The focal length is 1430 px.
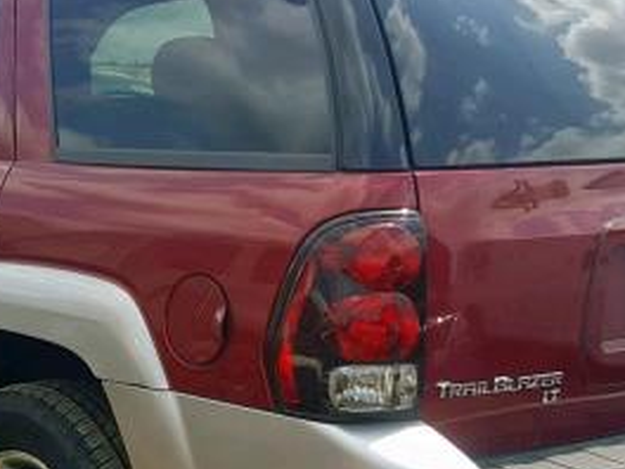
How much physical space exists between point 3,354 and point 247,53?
104 centimetres

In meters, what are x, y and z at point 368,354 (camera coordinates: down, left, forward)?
(0.22, -0.10, 2.65)

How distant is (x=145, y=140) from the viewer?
3093mm

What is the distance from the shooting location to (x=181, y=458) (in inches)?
112

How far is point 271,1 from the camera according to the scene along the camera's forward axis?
2.97 meters

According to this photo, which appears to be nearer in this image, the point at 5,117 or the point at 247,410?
the point at 247,410

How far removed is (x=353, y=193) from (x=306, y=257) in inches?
5.9

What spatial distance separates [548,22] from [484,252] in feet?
1.95

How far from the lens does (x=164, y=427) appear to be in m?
2.85

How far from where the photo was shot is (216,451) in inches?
109

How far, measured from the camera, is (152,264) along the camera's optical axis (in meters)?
2.91

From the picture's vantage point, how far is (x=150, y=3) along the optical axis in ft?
10.6

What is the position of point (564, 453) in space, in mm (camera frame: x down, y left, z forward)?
(435, -497, 2899)

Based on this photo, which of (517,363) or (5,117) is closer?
(517,363)

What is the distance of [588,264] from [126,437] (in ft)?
3.26

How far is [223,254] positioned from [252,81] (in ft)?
1.26

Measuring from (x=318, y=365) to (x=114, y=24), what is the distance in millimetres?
1080

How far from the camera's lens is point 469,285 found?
2761mm

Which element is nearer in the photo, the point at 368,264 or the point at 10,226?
the point at 368,264

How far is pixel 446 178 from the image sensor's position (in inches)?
109

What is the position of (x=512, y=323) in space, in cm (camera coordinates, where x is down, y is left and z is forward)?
(17, -38, 282)
